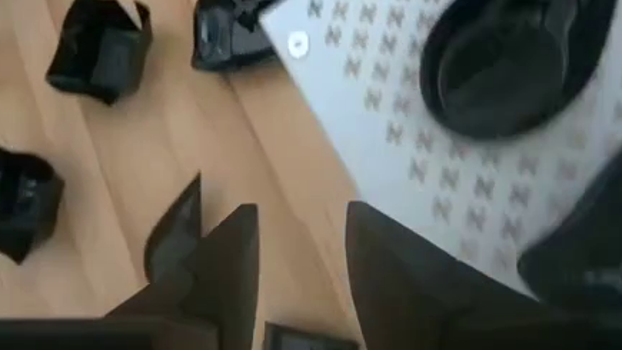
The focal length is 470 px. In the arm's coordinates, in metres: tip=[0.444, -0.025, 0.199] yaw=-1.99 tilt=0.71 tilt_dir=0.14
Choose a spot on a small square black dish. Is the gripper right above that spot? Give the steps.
Small square black dish: pixel (103, 42)
Spot straight below the gripper: (410, 239)
Error right in the image ~ -0.236 m
Error up in the image ~ 0.163 m
Image right, in the arm's axes = (cos(yaw), sin(yaw)) = (cos(-1.99), sin(-1.99)) = (-0.407, -0.913)
Image up, in the arm's axes = (-sin(yaw), cos(yaw)) = (0.913, -0.407)
Move = error right * image right + error up * image up = -0.236 * (-0.407, -0.913) + 0.163 * (0.913, -0.407) = (0.245, 0.149) m
New position = tip + move = (0.444, -0.025) + (0.245, 0.149) = (0.689, 0.124) m
Length of the move = sqrt(0.245**2 + 0.149**2) = 0.287 m
Lined up (within 0.02 m)? 0.287 >= 0.02, so no
